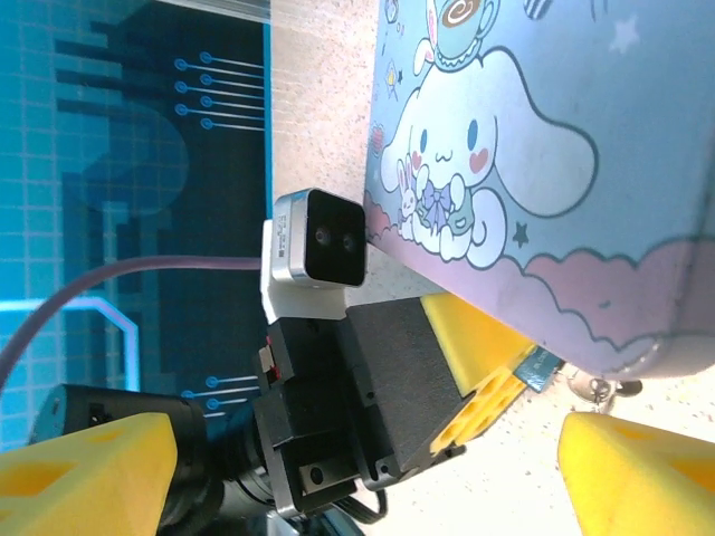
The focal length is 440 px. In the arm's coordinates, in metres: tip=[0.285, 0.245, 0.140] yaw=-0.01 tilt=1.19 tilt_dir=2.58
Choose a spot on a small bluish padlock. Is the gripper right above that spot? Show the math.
Small bluish padlock: at (544, 365)
Going straight down, the gripper lands at: (713, 377)
Offset right in the image ≈ -0.019 m
Offset up in the image ≈ 0.006 m
Image right, in the arm's axes = (cos(yaw), sin(yaw)) = (cos(-0.01), sin(-0.01)) = (1.000, -0.010)
Image up, in the arm's axes = (-sin(yaw), cos(yaw)) = (0.010, 1.000)
Move = offset right × image right + offset up × image up = -0.019 × (1.000, -0.010) + 0.006 × (0.010, 1.000) = (-0.019, 0.006) m
New position = tip + move = (0.285, 0.245) + (-0.019, 0.006) = (0.266, 0.251) m
Length of the move = √((-0.019)² + 0.006²) = 0.01992 m
Lined up (within 0.02 m)? 0.01992 < 0.02, so yes
